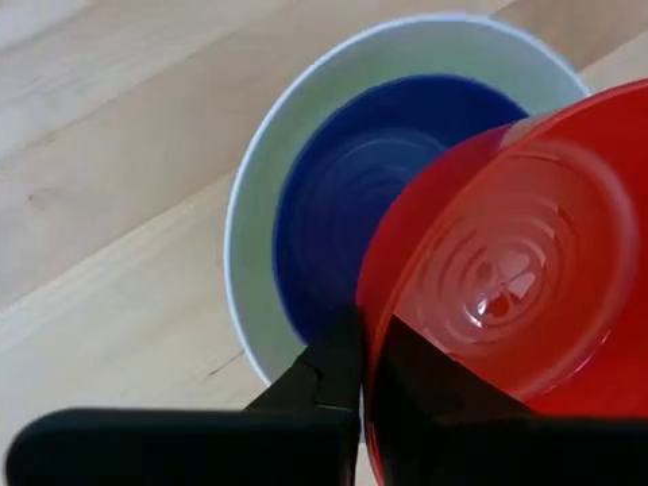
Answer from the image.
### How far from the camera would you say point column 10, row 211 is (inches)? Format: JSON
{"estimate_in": 6.7}

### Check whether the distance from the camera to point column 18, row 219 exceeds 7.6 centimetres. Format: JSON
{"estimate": true}

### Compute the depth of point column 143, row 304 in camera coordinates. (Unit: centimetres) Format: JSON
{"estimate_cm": 18.9}

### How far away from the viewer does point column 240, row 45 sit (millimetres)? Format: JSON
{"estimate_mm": 182}

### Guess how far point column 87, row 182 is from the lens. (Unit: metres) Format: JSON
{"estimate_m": 0.175}

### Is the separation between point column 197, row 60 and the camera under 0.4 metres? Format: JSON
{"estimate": true}

